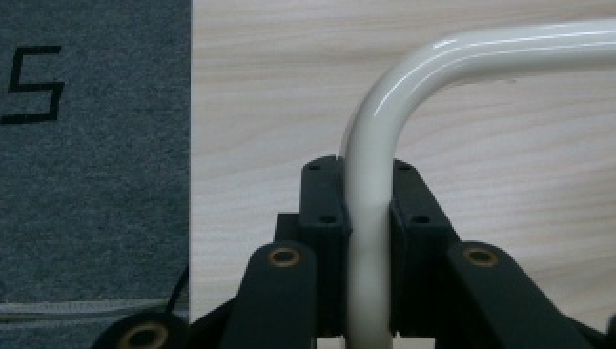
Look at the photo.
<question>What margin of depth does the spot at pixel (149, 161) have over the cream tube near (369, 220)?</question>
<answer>The spot at pixel (149, 161) is more remote from the camera than the cream tube near (369, 220) by 0.802 m.</answer>
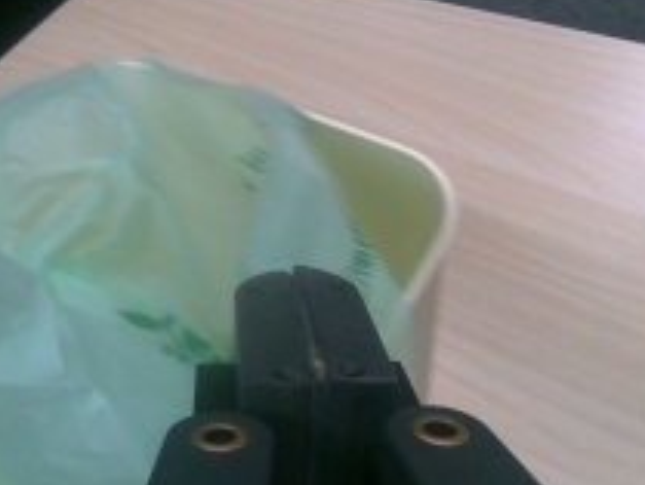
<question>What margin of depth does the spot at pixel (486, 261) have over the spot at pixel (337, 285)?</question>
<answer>The spot at pixel (486, 261) is more remote from the camera than the spot at pixel (337, 285) by 0.222 m.</answer>
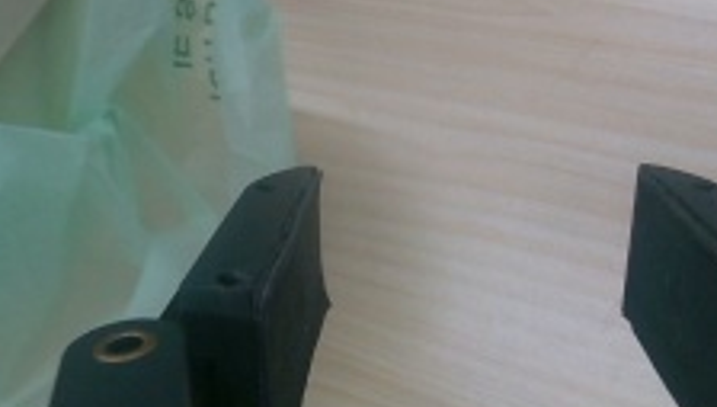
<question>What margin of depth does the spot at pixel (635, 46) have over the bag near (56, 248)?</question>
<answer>The spot at pixel (635, 46) is more remote from the camera than the bag near (56, 248) by 0.109 m.</answer>
